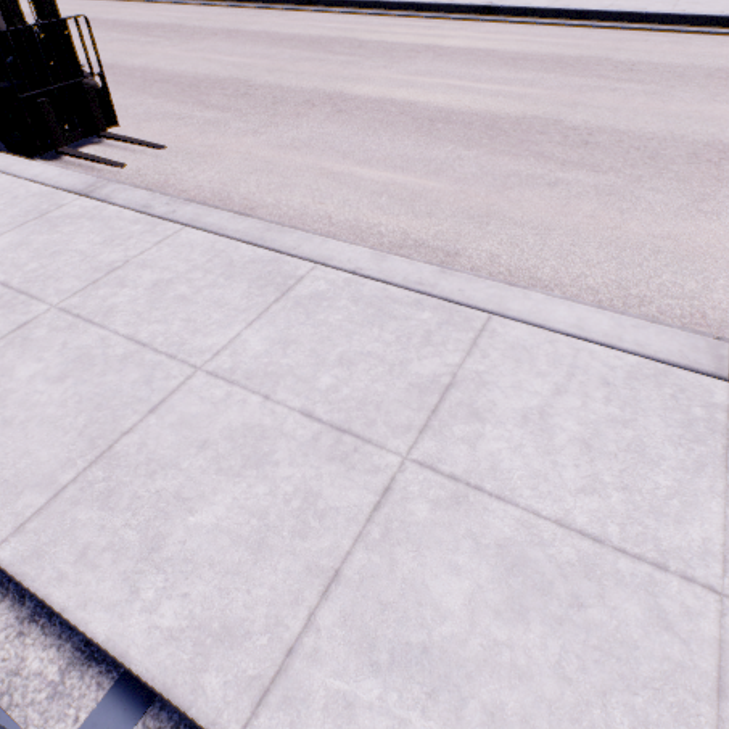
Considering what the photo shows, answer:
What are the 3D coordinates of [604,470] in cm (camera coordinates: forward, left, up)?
(235, -105, -47)

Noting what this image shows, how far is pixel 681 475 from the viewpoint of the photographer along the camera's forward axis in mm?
2346

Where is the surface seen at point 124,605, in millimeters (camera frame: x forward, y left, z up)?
(1861, 888, -887)

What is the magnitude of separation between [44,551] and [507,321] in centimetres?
263

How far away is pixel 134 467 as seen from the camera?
91.1 inches

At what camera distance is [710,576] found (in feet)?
6.60

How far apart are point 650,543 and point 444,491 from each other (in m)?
0.80

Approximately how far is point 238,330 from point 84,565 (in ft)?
4.98

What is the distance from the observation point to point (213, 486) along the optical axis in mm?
2247

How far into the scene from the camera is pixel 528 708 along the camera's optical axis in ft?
5.49

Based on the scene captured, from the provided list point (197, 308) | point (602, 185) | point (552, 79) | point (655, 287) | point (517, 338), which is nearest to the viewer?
point (517, 338)

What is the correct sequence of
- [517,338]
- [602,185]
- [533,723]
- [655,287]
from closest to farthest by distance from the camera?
[533,723] → [517,338] → [655,287] → [602,185]

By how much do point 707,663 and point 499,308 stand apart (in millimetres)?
1970

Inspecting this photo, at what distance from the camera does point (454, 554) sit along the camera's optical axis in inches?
80.5

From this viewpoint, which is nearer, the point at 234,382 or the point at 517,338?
the point at 234,382

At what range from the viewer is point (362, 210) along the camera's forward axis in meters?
4.85

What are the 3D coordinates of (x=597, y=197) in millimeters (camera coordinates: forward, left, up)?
(5037, -2207, 1604)

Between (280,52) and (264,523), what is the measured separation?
10.5m

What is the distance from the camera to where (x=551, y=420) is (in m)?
2.57

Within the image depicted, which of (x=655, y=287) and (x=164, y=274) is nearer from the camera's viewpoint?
(x=164, y=274)

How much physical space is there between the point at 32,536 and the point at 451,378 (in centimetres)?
206

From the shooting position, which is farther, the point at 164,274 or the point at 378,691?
the point at 164,274

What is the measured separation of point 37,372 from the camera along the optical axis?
277 cm
